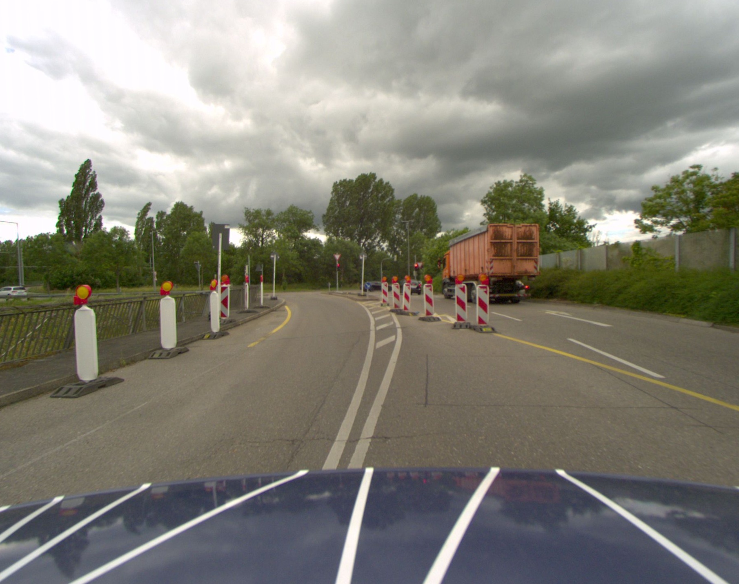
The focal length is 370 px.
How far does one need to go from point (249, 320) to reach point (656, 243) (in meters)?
15.6

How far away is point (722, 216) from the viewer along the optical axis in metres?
10.9

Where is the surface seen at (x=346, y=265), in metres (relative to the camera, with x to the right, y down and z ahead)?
(-4.67, -5.32, 73.61)

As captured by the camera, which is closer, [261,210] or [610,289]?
[610,289]

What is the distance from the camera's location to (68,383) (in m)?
5.93

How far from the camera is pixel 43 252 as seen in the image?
2090 inches

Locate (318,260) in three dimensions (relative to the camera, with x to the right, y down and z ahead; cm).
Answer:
(-985, -609, 7043)

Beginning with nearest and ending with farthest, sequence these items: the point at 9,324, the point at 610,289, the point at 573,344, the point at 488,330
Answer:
the point at 9,324 → the point at 573,344 → the point at 488,330 → the point at 610,289

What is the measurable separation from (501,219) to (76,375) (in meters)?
46.0

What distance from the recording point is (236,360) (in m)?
7.79

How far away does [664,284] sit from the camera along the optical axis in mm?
11328

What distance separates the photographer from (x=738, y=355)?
286 inches

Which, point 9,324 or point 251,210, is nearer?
point 9,324

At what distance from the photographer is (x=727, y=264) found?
10970 mm

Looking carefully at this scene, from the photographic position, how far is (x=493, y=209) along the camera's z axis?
46.5 metres

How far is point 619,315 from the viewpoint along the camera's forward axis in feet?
42.3

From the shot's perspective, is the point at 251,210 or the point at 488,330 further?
the point at 251,210

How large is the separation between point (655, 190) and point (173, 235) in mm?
80532

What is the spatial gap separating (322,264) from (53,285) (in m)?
46.5

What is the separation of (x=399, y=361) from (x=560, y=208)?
1856 inches

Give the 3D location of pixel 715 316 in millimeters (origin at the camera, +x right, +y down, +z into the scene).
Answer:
(8511, 592, 9178)

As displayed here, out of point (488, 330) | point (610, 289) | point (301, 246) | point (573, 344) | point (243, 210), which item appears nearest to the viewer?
point (573, 344)

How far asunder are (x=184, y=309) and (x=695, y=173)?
58.4ft
